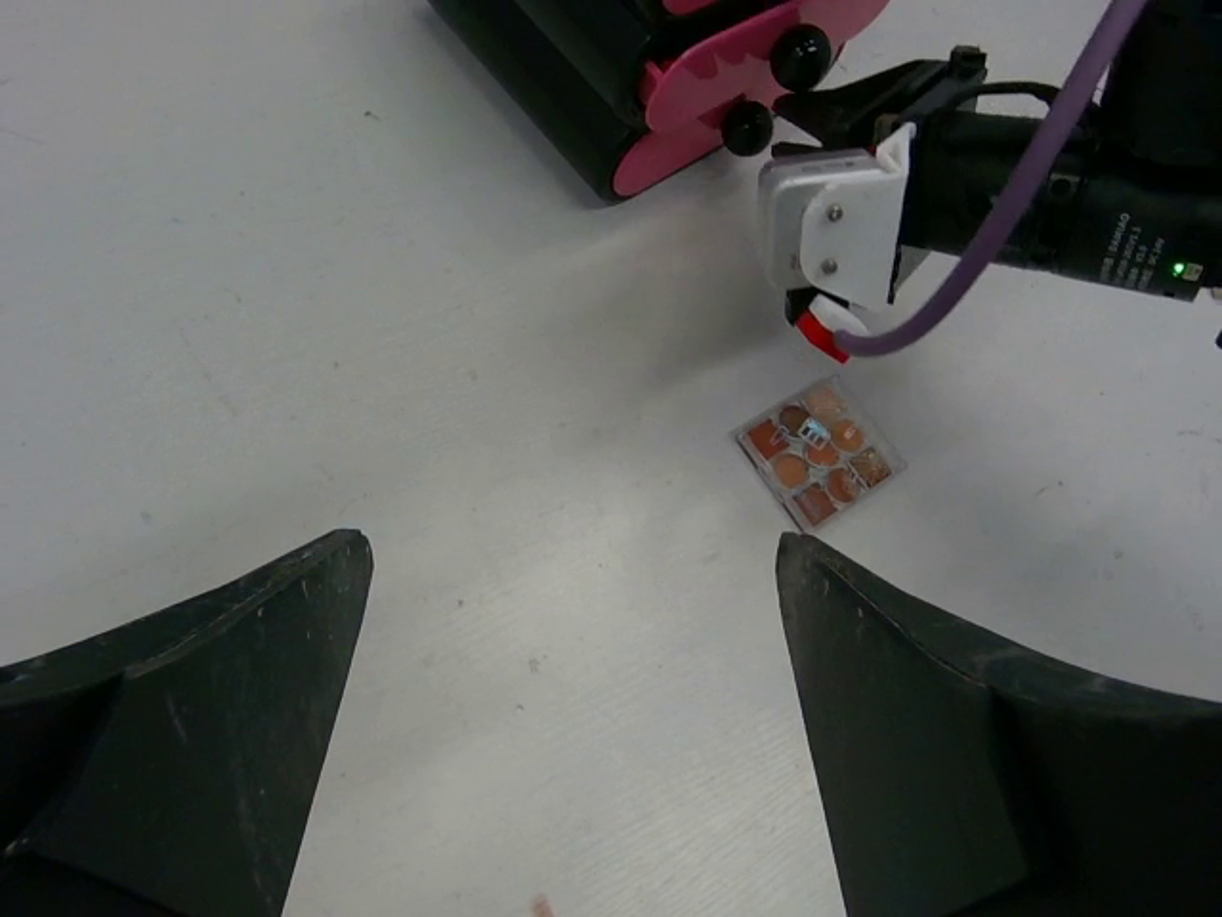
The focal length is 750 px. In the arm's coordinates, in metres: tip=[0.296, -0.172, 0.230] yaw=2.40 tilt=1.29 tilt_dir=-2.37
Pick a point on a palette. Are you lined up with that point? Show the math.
Palette: at (821, 457)
Where the gripper would land, going straight down: (509, 683)
Offset right in the picture: about 0.162 m
Offset up in the picture: about 0.120 m
Picture right, in the arm's axes = (cos(yaw), sin(yaw)) = (cos(2.40), sin(2.40)) = (-0.737, 0.675)
Picture up, in the arm's axes = (-sin(yaw), cos(yaw)) = (-0.675, -0.737)
Move = offset right * picture right + offset up * picture up = 0.162 * (-0.737, 0.675) + 0.120 * (-0.675, -0.737) = (-0.200, 0.021) m
Target = tip + move = (0.296, -0.172) + (-0.200, 0.021) = (0.096, -0.151) m
Length of the move = sqrt((-0.200)^2 + 0.021^2) = 0.201 m
Lined up (within 0.02 m)? 0.201 >= 0.02, so no
